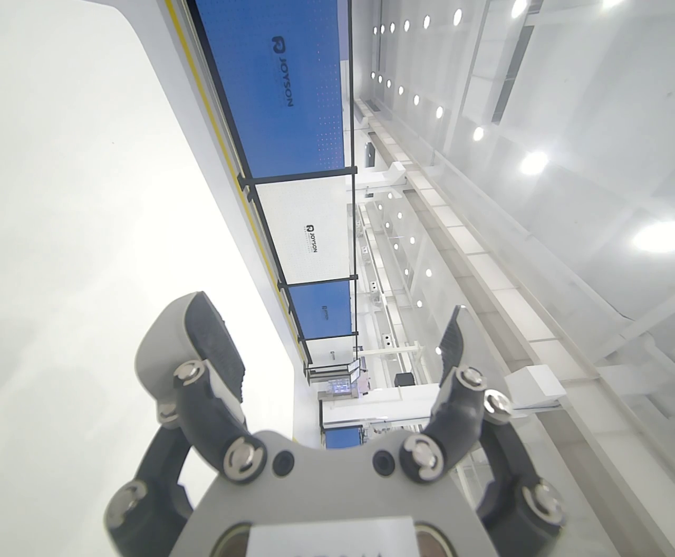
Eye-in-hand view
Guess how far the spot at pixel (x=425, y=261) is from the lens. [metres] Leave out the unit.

5.396

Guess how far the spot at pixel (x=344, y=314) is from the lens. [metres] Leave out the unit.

3.177

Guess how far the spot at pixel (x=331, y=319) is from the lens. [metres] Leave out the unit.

3.236

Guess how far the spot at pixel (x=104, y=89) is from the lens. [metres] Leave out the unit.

0.213

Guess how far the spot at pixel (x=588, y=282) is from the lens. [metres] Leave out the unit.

2.964

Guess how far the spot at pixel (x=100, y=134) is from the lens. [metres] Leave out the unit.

0.210

